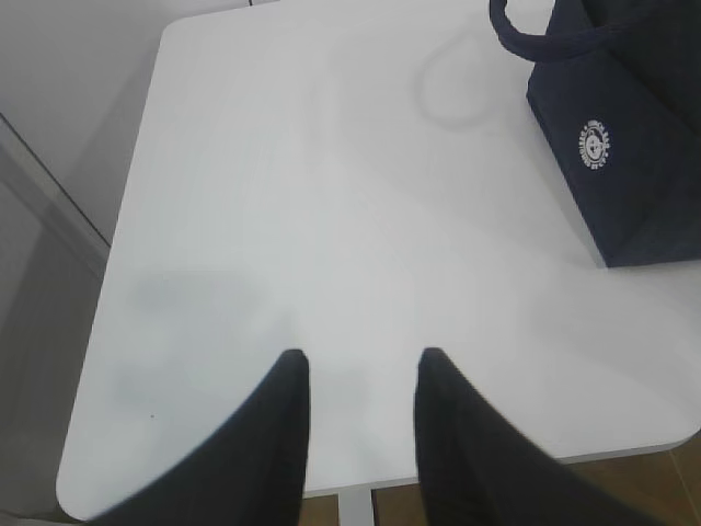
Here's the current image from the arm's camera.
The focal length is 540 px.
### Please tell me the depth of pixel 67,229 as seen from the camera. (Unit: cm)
Maybe 80.6 cm.

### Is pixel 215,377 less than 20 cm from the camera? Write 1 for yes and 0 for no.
0

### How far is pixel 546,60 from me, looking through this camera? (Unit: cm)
That's 34.1 cm.

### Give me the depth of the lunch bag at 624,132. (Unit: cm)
Maybe 34.9 cm.

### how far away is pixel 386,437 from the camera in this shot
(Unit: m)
Close to 0.345 m.

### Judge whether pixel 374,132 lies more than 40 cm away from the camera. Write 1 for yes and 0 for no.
1

